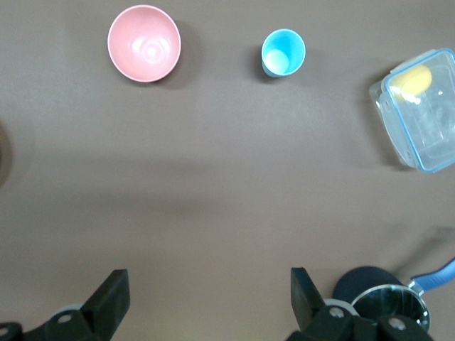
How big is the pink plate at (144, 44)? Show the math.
Physical size ~ 13.9 cm
Edge pixels: (118, 69), (170, 17)
Size in pixels = sqrt((170 - 118)**2 + (69 - 17)**2) = 74 px
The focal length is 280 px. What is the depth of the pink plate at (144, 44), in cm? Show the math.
Depth = focal length * physical size / size in pixels = 280 * 13.9 / 74 = 52.6 cm
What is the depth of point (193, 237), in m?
0.613
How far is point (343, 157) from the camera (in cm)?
58.3
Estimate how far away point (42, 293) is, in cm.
63.8
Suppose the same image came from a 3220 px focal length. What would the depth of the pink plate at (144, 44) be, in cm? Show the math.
Depth = focal length * physical size / size in pixels = 3220 * 13.9 / 74 = 604.8 cm
